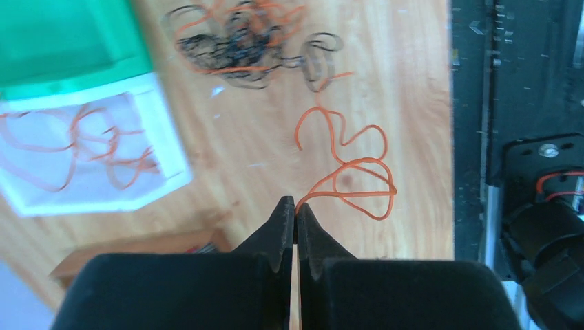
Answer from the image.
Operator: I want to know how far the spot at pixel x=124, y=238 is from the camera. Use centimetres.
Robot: Around 43.5 cm.
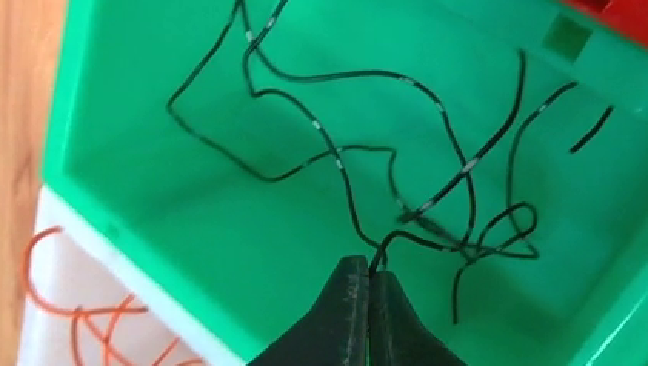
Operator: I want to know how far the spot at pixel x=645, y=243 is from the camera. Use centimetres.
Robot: Around 16.0 cm.
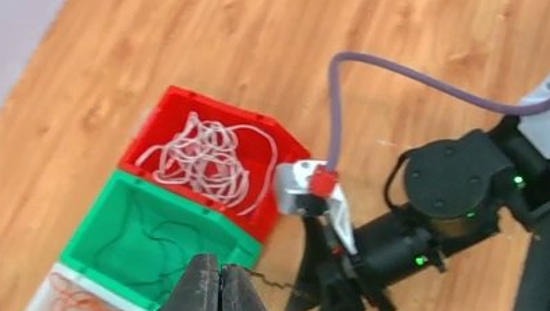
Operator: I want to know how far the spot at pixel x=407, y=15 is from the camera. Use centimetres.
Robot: Around 78.4 cm.
